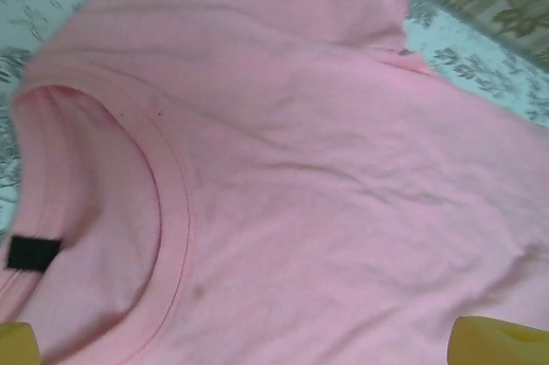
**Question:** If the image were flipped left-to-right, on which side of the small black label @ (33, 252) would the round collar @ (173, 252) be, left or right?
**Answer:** left

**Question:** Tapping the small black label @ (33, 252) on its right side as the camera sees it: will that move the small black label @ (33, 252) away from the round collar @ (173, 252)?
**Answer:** yes

